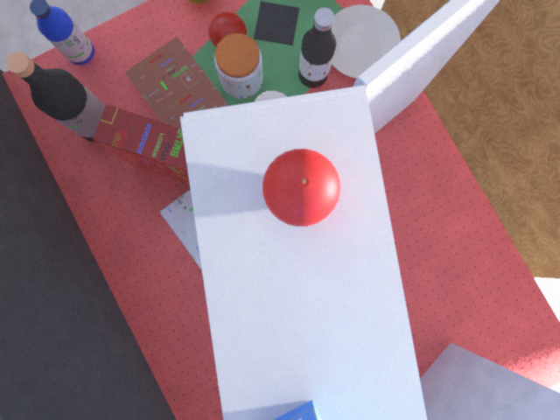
How far off is the surface at [477, 54] from the book at [174, 83]?
Estimated: 0.851 m.
Guess how far the box at [143, 143] is from the lens.
0.754 m from the camera.
Along the viewing direction, how far away is the bottle at [62, 32]?
Around 0.866 m.
By how much does the camera's distance to the book at [174, 83] exceed its distance to the surface at [247, 310]?
0.519 m behind.
Camera-to-plate at [361, 38] range?
I'd estimate 0.995 m.
How far away does the surface at [477, 54] sit from the point where this was shot?
Roughly 1.335 m from the viewpoint.
Need the closer of the surface at [444, 160] and the surface at [233, 322] to the camera.
I'd say the surface at [233, 322].
